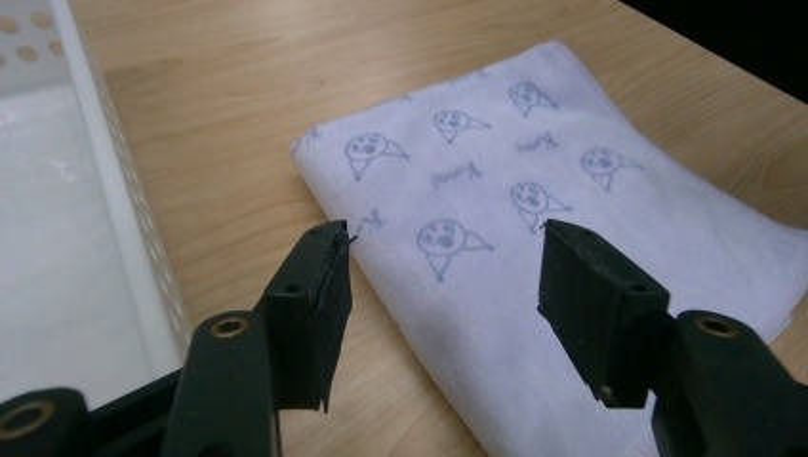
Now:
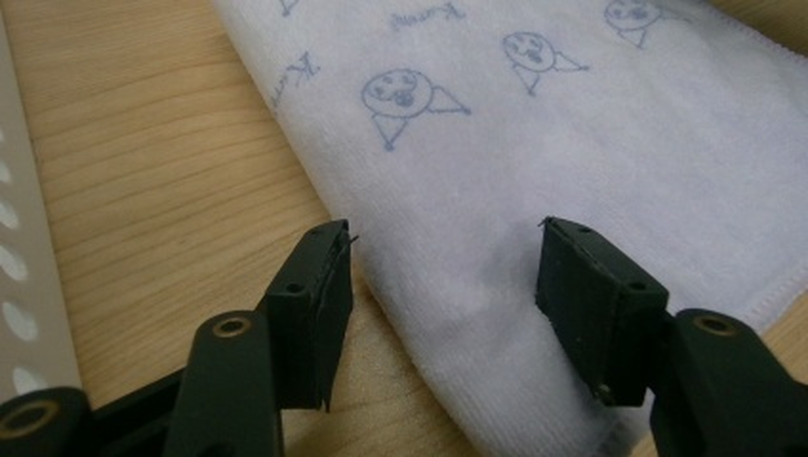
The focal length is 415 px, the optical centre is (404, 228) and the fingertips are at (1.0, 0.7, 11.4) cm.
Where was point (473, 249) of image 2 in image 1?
[500, 350]
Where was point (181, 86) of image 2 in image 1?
[271, 222]
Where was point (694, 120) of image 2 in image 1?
[648, 249]
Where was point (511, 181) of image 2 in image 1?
[523, 296]
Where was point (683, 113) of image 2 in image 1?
[640, 244]
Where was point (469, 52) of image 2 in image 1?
[487, 202]
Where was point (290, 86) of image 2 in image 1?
[364, 233]
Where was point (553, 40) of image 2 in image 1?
[545, 187]
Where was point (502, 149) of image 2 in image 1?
[517, 273]
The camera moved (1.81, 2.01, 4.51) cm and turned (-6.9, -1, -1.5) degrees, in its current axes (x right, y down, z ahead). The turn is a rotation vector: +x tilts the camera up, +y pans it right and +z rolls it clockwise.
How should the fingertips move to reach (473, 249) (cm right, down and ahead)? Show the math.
Same point in image 1: (500, 350)
Lens distortion: small
Corrected for the turn = (500, 350) rotated by (6.9, 1, 1.5) degrees = (502, 300)
Shift in y = 300 - 249 = 51 px
Pixels from centre = 300 - 228 = 72 px
Depth = (focal length * move down - pixels from centre * move ahead) / shift = (415 * 2.01 - 72 * 4.51) / 51 = (834.15 - 324.72) / 51 = 509.43 / 51 = 10.0 cm
Right of the camera = (x - centre x) * depth / focal length = (473 - 404) * 10.0 / 415 = 1.7 cm
Down from the camera = (y - centre y) * depth / focal length = (249 - 228) * 10.0 / 415 = 0.5 cm
From the fingertips = (right, down, depth) - fingertips = (1.7, 0.5, 10.0) - (1.0, 0.7, 11.4) = (0.7, -0.2, -1.4) cm
Would closing now pinch that exact spot? yes
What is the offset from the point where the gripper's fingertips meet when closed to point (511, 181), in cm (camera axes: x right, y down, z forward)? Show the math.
Same point in image 1: (523, 296)
Lens distortion: small
Corrected for the turn = (523, 296) rotated by (6.9, 1, 1.5) degrees = (528, 249)
Shift in y = 249 - 181 = 68 px
Pixels from centre = 249 - 228 = 21 px
Depth = (focal length * move down - pixels from centre * move ahead) / shift = (415 * 2.01 - 21 * 4.51) / 68 = (834.15 - 94.71) / 68 = 739.44 / 68 = 10.9 cm
Right of the camera = (x - centre x) * depth / focal length = (511 - 404) * 10.9 / 415 = 2.8 cm
Down from the camera = (y - centre y) * depth / focal length = (181 - 228) * 10.9 / 415 = -1.2 cm
From the fingertips = (right, down, depth) - fingertips = (2.8, -1.2, 10.9) - (1.0, 0.7, 11.4) = (1.8, -1.9, -0.5) cm
Would closing now pinch that exact spot? no
